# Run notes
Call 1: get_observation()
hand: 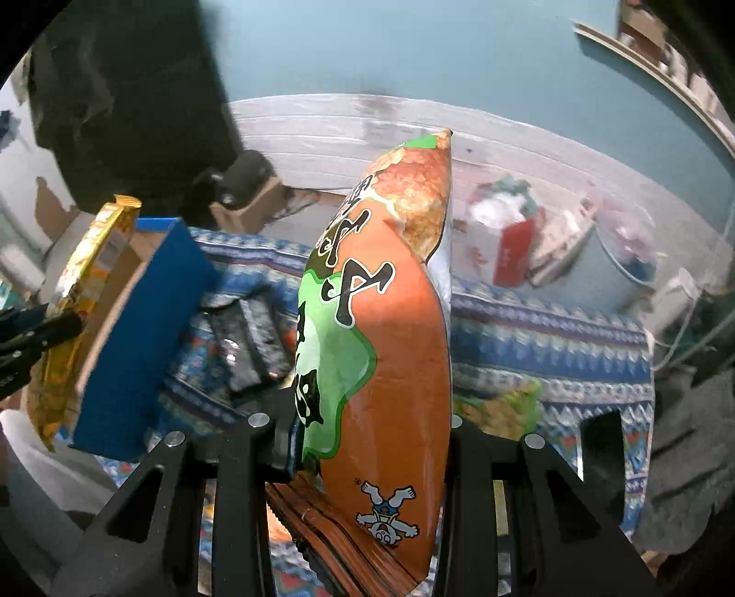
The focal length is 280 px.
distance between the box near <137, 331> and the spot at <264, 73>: 818mm.
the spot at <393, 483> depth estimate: 62mm.
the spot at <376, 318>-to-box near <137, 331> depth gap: 177mm.
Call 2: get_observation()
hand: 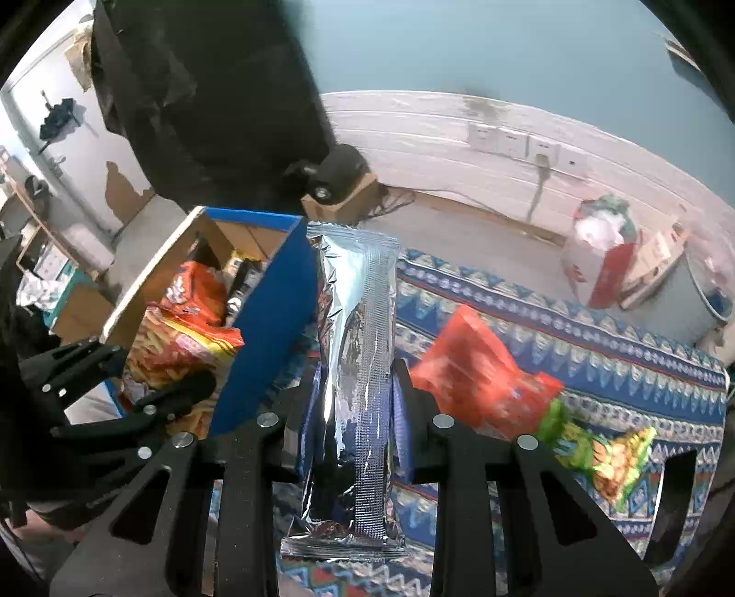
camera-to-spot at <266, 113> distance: 680mm.
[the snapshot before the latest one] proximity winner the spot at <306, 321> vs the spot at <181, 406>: The spot at <306, 321>.
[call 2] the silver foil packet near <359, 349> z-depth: 104mm.
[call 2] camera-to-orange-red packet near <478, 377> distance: 240mm.
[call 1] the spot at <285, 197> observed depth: 1023mm.
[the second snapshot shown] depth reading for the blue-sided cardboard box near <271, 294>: 282mm.
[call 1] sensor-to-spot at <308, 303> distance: 85mm.
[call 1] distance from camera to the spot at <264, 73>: 631mm.
